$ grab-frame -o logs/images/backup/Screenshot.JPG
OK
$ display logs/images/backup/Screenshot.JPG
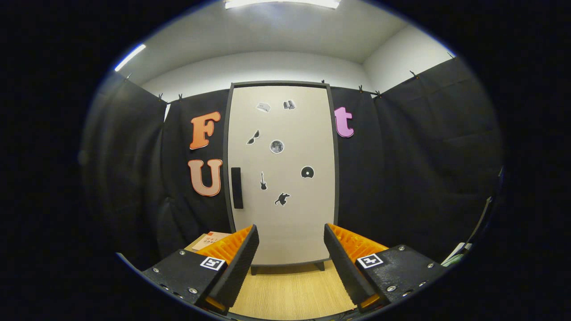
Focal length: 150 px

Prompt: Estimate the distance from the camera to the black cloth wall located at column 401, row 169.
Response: roughly 88.0 cm

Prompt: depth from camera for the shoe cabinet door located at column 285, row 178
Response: roughly 42.1 cm

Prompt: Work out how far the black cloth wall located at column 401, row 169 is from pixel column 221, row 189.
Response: roughly 133.2 cm

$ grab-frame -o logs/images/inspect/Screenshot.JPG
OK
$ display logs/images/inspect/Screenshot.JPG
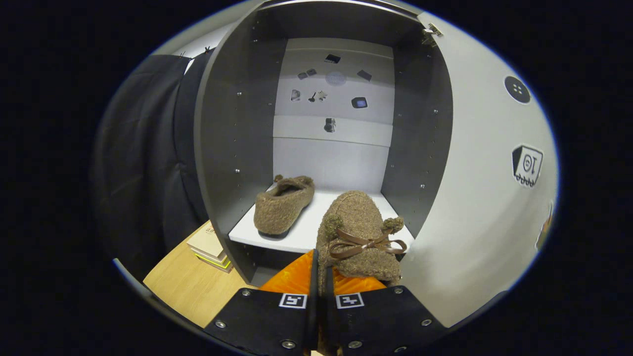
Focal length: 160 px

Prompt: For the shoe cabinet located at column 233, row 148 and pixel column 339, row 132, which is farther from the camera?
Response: pixel column 339, row 132

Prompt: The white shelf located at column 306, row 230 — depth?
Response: roughly 26.7 cm

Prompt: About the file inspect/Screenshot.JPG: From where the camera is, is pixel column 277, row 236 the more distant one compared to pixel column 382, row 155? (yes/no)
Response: no

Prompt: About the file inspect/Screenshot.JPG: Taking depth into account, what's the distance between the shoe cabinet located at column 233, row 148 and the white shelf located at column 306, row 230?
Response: roughly 20.4 cm

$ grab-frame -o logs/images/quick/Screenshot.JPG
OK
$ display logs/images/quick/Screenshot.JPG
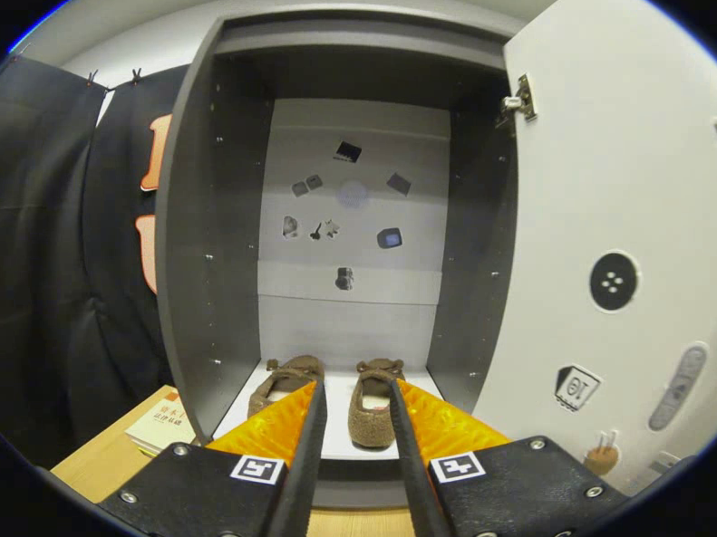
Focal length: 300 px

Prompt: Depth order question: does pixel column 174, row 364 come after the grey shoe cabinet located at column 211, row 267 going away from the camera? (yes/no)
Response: no

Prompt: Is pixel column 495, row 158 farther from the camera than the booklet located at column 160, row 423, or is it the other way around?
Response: the booklet located at column 160, row 423

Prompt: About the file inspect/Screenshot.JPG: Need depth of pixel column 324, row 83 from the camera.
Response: roughly 37.7 cm

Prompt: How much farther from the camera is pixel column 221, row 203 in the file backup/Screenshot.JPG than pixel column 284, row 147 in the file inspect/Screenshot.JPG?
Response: 48.5 cm

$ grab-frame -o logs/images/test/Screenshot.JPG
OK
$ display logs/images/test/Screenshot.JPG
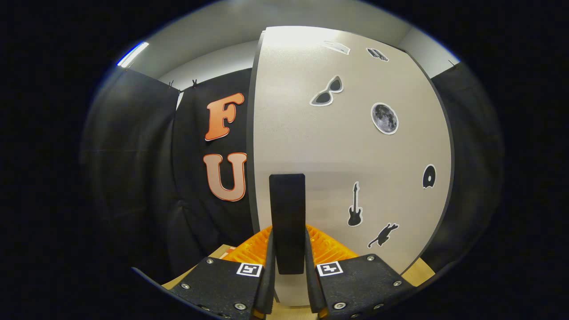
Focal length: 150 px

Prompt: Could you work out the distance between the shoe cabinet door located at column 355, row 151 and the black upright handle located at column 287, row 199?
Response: roughly 9.7 cm

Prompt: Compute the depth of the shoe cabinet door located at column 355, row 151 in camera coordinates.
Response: roughly 15.2 cm

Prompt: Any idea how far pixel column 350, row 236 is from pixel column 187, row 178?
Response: roughly 99.5 cm

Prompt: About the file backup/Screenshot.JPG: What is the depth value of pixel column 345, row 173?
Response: roughly 103.0 cm

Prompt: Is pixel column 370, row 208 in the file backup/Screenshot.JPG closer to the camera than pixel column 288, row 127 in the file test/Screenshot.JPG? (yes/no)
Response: no

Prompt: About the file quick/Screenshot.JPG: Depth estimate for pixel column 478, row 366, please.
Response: roughly 34.3 cm

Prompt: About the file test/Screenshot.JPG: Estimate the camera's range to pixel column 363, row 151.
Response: roughly 15.2 cm

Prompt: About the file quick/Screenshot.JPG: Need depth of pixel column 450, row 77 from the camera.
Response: roughly 31.2 cm

